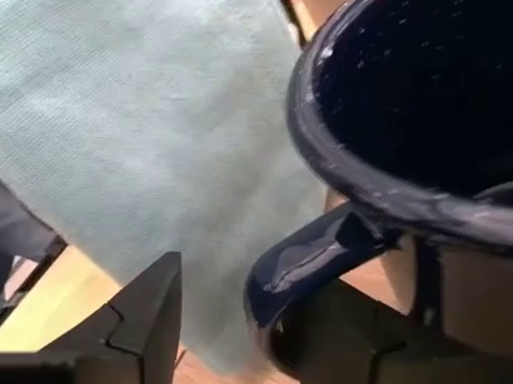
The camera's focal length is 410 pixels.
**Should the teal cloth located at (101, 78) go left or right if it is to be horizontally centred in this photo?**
right

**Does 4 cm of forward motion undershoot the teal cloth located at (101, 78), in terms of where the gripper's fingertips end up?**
no

